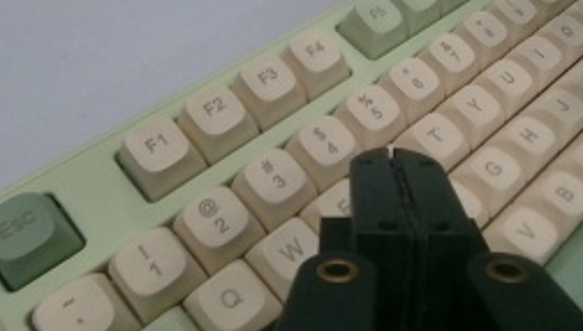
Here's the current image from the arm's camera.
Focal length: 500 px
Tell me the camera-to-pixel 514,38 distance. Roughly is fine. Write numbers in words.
seventeen centimetres
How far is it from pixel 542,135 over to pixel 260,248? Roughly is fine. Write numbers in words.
nine centimetres
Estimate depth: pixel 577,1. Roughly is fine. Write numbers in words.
nineteen centimetres
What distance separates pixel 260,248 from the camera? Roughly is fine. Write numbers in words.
thirteen centimetres
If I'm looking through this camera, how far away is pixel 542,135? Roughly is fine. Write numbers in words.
fifteen centimetres
